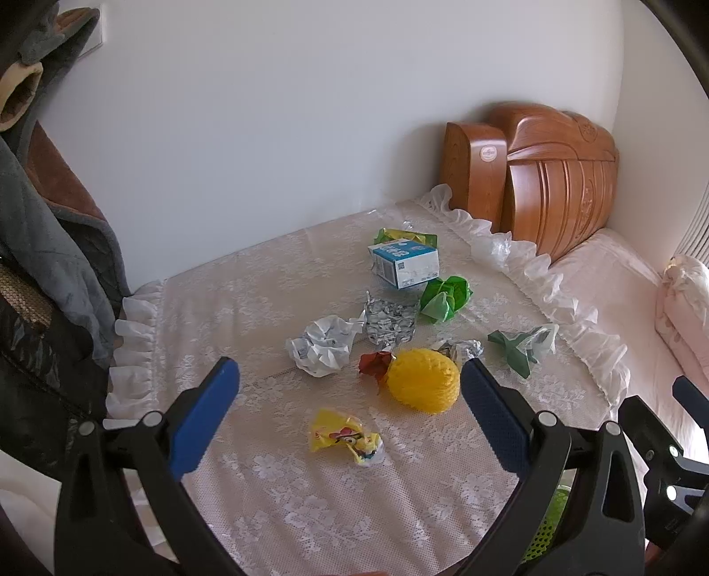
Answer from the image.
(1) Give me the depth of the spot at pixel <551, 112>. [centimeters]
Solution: 49.4 centimeters
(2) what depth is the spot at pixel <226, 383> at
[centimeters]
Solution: 9.6 centimeters
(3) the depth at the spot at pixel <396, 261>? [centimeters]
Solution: 32.9 centimeters
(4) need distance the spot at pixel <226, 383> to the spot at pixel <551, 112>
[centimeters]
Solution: 92.3 centimeters
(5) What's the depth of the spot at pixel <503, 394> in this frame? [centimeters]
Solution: 8.0 centimeters
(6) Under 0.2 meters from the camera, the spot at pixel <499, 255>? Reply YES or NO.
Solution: NO
